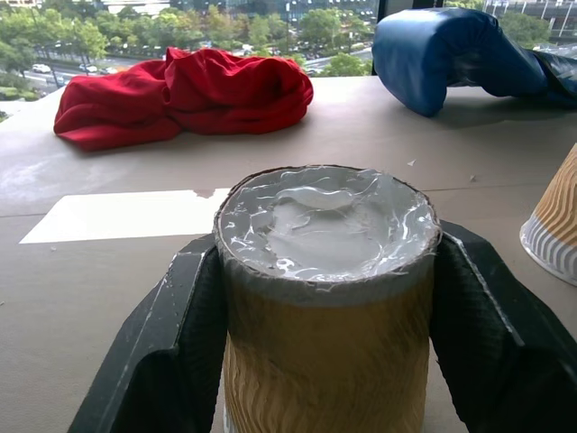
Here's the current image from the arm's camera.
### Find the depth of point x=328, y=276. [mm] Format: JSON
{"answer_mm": 69}

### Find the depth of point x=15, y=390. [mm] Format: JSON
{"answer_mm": 141}

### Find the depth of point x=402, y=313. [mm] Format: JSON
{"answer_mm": 72}

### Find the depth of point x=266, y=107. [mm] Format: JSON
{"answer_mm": 387}

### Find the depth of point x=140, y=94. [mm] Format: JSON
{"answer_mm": 347}

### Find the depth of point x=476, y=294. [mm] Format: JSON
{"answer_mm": 67}

